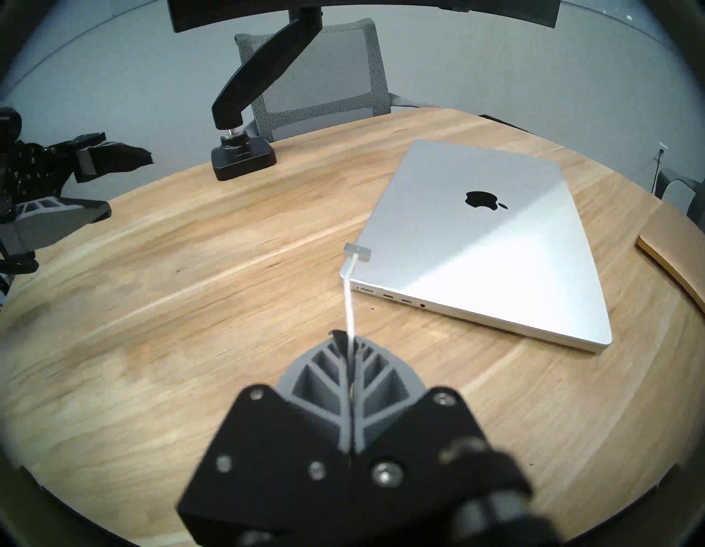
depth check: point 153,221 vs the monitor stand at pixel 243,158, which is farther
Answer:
monitor stand at pixel 243,158
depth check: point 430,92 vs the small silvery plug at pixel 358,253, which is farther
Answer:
point 430,92
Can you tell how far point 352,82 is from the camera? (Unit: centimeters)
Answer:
83.8
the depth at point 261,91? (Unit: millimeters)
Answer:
366
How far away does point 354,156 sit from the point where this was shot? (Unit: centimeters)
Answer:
42.1
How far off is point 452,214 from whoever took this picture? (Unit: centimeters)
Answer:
27.2
